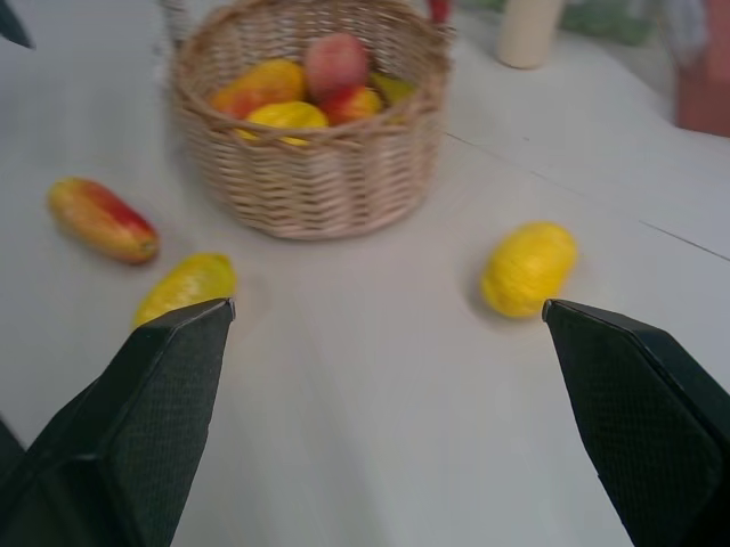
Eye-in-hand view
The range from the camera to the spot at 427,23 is 32 centimetres.
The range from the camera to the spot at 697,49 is 41 centimetres.
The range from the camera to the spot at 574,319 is 9 centimetres.
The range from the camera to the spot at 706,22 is 41 centimetres.
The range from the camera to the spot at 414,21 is 34 centimetres.
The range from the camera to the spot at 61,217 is 32 centimetres.
